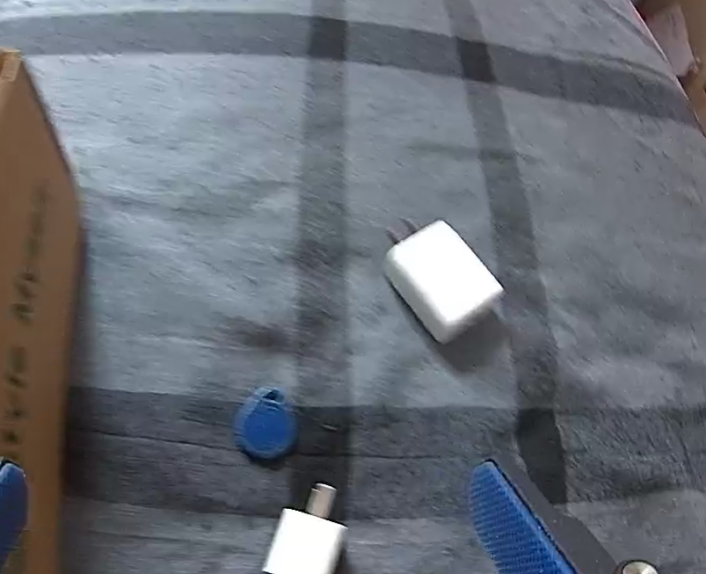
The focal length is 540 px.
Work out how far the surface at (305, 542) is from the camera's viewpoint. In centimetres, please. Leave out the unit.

20.5

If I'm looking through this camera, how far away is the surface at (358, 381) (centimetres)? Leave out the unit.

26.1

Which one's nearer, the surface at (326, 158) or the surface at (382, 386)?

surface at (382, 386)

